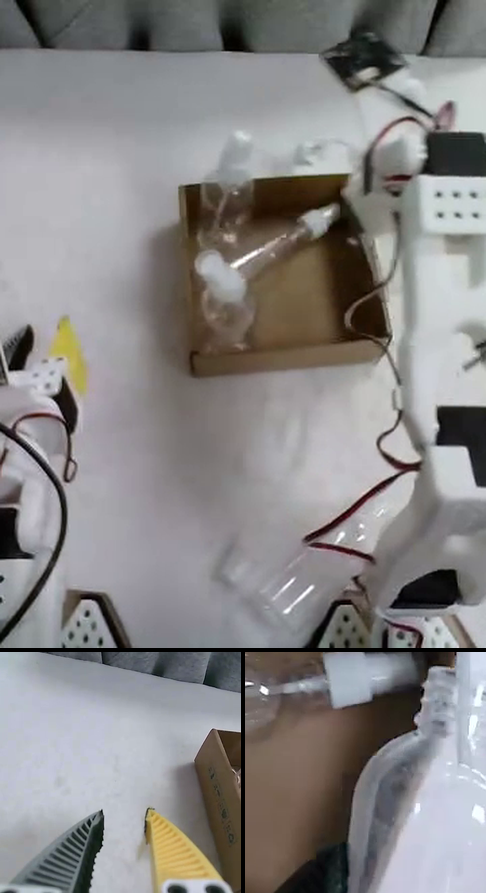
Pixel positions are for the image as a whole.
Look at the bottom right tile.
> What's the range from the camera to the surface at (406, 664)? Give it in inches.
9.0 inches.
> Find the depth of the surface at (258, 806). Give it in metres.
0.238 metres.
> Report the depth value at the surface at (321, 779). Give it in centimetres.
24.0 centimetres.
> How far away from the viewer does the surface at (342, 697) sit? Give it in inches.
8.9 inches.
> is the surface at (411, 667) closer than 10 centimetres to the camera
No.
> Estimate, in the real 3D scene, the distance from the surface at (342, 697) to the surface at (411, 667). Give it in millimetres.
35 millimetres.
